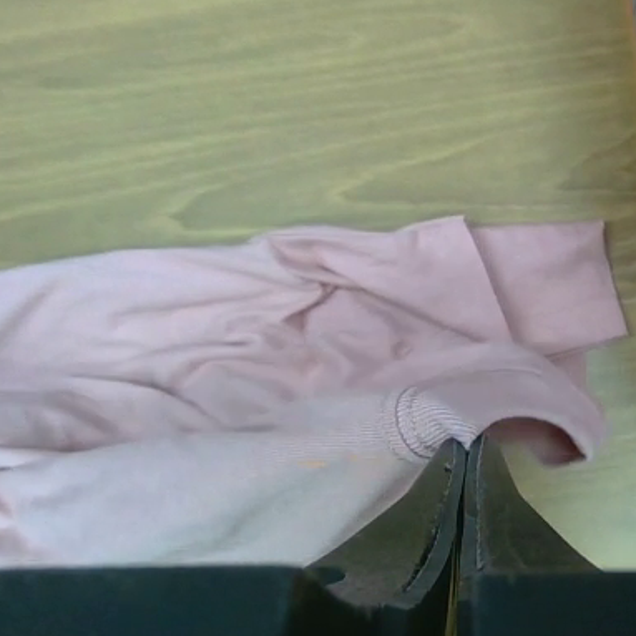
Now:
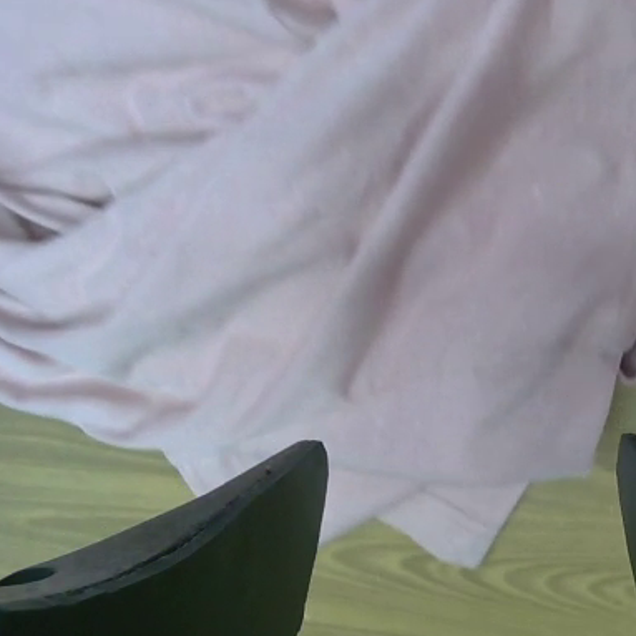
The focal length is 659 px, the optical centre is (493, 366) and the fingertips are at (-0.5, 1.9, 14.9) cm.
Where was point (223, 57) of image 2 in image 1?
[246, 296]
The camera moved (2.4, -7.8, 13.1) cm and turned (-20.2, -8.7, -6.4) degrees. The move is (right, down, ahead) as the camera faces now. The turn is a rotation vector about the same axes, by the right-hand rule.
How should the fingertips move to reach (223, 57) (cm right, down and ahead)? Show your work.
Match in image 1: (246, 296)
Lens distortion: small
Without the rotation = (246, 296) rotated by (20.2, 8.7, 6.4) degrees = (358, 26)
Parallax in x = 358 - 223 = 135 px
Pixels from centre = 358 - 493 = -135 px
Depth = (focal length * move right - pixels from centre * move ahead) / parallax = (659 * 2.4 - (-135) * 13.1) / 135 = (1581.6 - (-1768.5)) / 135 = 3350.1 / 135 = 24.8 cm
Right of the camera ≈ -10.3 cm
Down from the camera ≈ -11.8 cm
Offset = (right, down, depth) - fingertips = (-10.3, -11.8, 24.8) - (-0.5, 1.9, 14.9) = (-9.8, -13.7, 9.9) cm
Is that point where the fingertips would close? no
